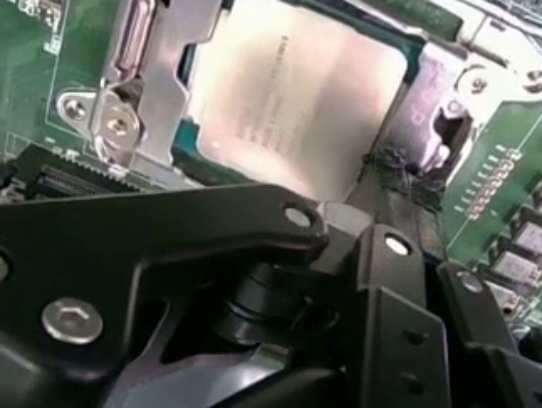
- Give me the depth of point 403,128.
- 14.9 centimeters.
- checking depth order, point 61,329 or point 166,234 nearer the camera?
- Point 61,329.
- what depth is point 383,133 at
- 15.0 centimeters.
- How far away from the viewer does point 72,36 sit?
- 16.0 centimeters.
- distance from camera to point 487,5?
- 13.6 centimeters.
